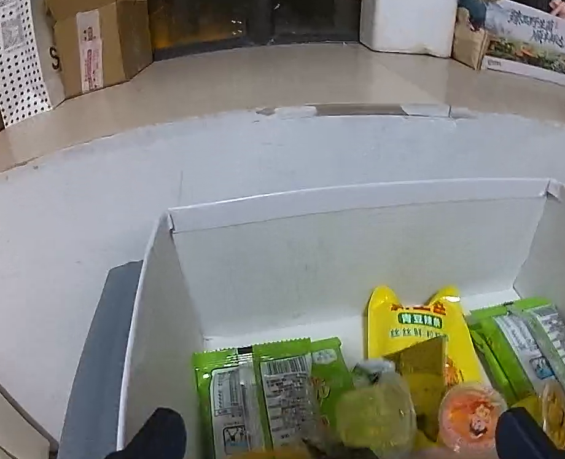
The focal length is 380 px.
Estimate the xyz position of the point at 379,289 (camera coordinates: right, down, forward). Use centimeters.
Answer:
(7.2, 4.4, 27.1)

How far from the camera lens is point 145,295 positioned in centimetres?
16.5

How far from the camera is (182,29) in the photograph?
30.21 inches

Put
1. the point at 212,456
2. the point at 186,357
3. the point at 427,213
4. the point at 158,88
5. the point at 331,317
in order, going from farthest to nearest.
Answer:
1. the point at 158,88
2. the point at 331,317
3. the point at 427,213
4. the point at 186,357
5. the point at 212,456

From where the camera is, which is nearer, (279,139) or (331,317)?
(331,317)

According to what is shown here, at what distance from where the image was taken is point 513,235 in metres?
0.26

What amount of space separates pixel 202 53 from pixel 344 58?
35.2 cm

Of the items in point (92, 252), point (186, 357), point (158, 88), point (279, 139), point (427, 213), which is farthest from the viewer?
point (158, 88)

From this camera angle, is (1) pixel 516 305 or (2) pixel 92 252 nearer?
(1) pixel 516 305

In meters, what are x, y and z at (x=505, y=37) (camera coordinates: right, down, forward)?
(0.396, -0.394, 0.568)

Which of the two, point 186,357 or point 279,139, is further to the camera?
point 279,139

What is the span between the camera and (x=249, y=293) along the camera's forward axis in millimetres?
260

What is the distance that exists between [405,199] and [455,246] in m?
0.06

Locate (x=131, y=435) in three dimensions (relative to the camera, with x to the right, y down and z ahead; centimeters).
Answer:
(-5.5, 6.7, 10.9)

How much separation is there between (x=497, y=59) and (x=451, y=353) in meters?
0.62

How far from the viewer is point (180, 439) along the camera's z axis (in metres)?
0.10

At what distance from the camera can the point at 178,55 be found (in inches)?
30.54

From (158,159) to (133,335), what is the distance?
0.822 ft

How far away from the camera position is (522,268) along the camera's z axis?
28.2 cm

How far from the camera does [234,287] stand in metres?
0.26

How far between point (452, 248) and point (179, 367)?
0.674 ft

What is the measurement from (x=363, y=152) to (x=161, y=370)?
0.950 ft

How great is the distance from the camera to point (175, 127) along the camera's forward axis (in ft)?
1.12
